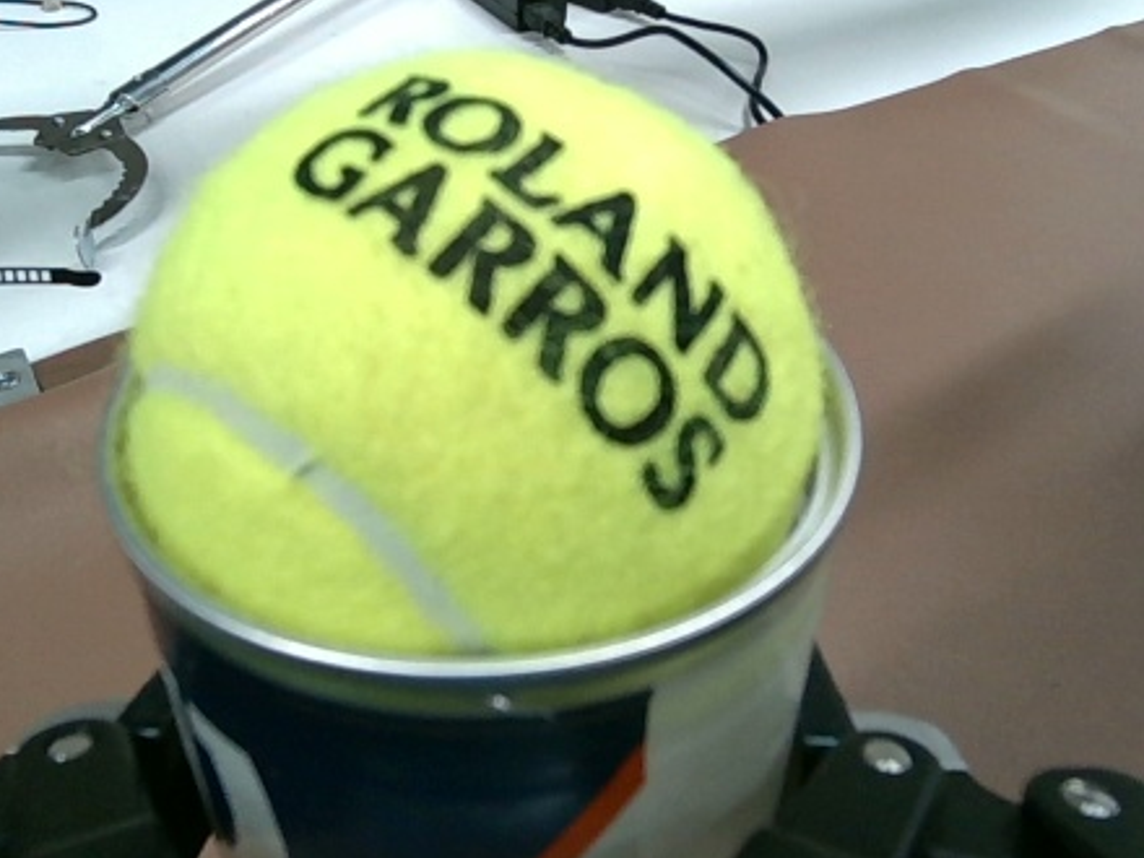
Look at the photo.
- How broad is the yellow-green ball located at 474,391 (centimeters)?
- approximately 6.2 centimeters
